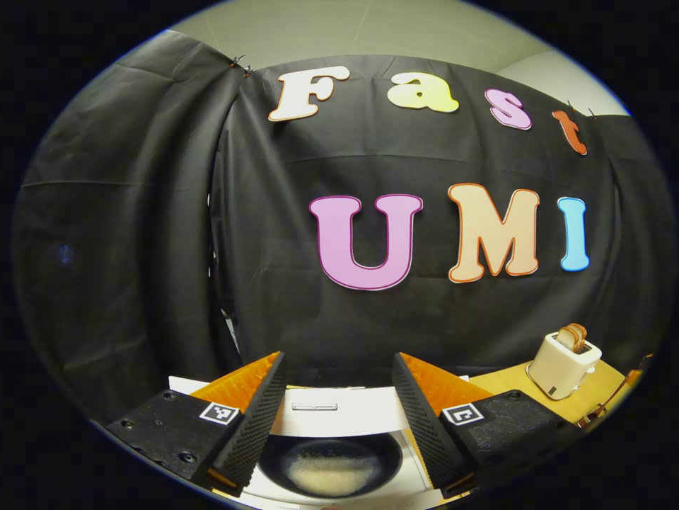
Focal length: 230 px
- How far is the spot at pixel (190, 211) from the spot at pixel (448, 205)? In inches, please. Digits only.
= 27.3
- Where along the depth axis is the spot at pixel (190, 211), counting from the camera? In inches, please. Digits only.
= 20.0
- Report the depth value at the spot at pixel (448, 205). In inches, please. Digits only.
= 21.1
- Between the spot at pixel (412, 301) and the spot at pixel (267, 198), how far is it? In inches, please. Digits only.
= 20.9
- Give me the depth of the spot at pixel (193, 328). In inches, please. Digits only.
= 19.6
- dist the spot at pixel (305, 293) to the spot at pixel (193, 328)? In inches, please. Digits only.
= 13.6
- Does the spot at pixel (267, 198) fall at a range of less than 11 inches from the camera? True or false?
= False
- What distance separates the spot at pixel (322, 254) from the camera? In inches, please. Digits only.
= 23.7
